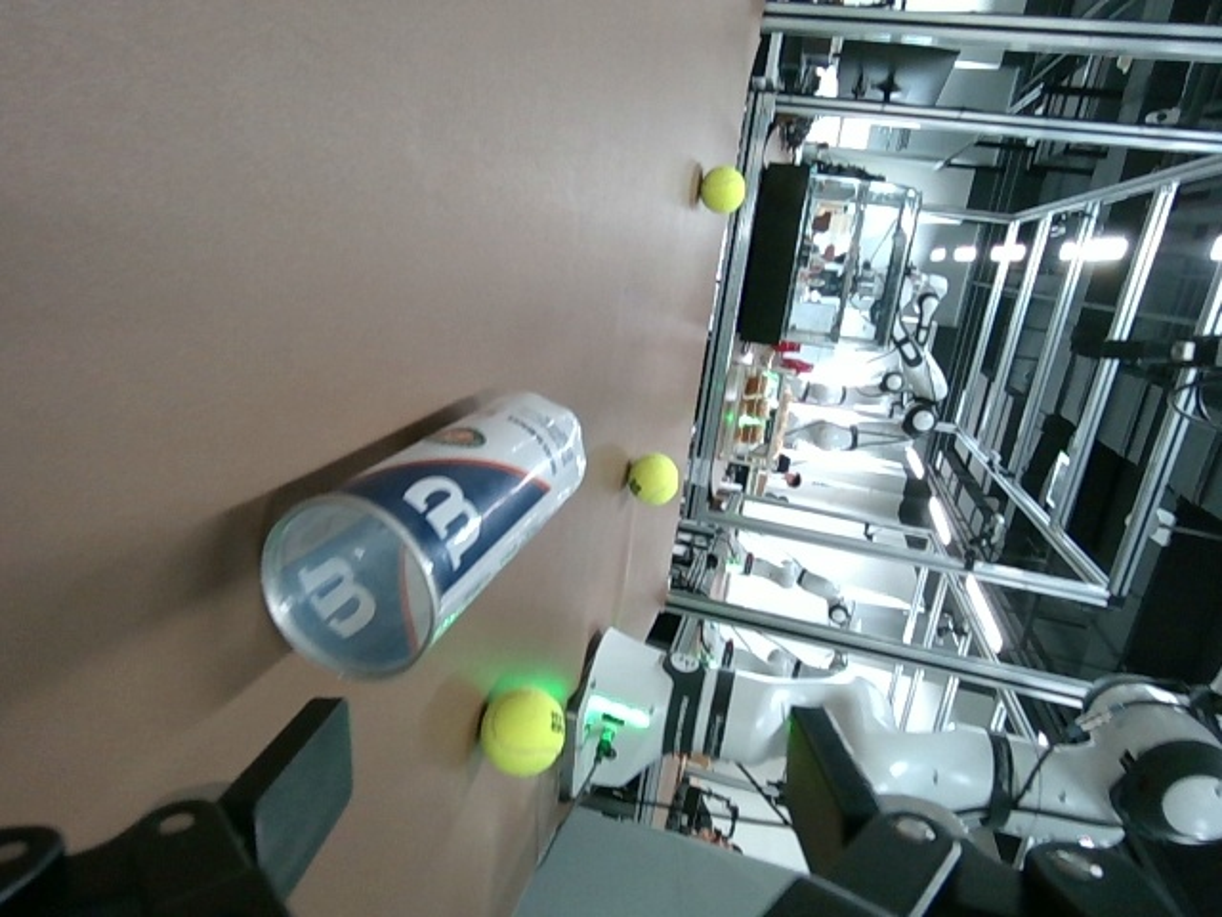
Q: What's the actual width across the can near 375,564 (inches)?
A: around 2.7 in
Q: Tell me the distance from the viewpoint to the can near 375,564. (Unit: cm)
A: around 28.3 cm
